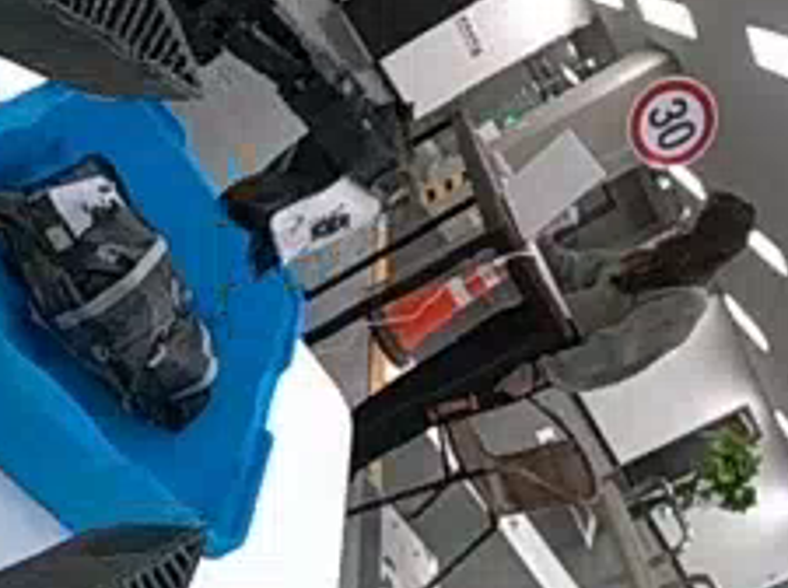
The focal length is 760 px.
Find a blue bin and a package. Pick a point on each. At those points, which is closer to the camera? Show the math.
Blue bin: at (106, 470), depth ≈ 35.7 cm
Package: at (85, 253), depth ≈ 43.2 cm
Comparison: 35.7 < 43.2
Closer: blue bin
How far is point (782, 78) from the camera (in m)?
4.537
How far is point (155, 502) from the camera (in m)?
0.363
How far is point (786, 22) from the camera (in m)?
4.174
